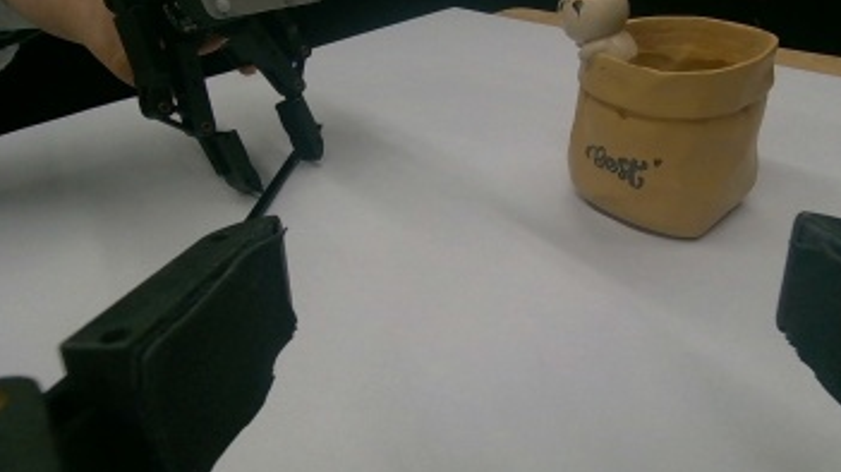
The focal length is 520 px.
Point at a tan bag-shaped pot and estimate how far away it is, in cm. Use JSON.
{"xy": [669, 128], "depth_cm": 20.2}
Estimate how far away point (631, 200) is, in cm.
22.9
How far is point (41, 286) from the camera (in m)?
0.25
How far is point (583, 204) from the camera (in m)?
0.26
